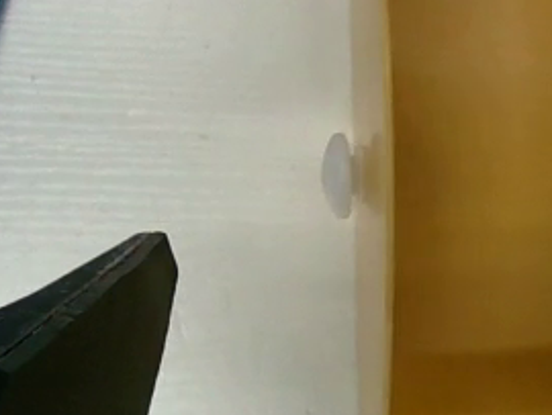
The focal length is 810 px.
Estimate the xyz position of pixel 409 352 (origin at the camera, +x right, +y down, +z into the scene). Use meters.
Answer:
(0.041, 0.044, 0.249)

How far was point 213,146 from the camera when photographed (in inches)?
9.26

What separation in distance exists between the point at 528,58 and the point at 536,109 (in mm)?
15

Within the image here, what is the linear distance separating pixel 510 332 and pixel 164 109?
0.124m

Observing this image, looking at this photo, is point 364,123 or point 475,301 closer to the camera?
point 364,123

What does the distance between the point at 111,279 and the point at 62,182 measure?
12.2 centimetres

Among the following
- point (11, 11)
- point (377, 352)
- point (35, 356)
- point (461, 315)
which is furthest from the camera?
point (461, 315)

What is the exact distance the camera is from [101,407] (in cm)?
11.9

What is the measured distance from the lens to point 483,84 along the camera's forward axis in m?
0.230

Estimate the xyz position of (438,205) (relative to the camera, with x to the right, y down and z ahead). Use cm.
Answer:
(4.9, -0.1, 23.8)

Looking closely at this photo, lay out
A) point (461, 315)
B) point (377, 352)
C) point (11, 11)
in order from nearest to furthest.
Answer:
1. point (377, 352)
2. point (11, 11)
3. point (461, 315)

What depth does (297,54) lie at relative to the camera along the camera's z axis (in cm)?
22.9

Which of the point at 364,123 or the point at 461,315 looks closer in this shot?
the point at 364,123

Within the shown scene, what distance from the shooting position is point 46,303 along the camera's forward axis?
4.41 inches

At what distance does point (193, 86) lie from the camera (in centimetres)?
23.1

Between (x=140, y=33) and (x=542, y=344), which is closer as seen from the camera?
(x=140, y=33)

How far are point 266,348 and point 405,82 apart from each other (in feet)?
0.296

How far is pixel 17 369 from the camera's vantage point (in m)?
0.092

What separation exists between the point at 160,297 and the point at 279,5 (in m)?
0.109

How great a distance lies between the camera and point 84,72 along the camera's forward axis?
230mm

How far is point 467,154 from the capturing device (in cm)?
23.5

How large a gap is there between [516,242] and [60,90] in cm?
14.0

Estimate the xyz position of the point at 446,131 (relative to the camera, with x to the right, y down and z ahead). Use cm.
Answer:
(5.0, -2.2, 23.3)
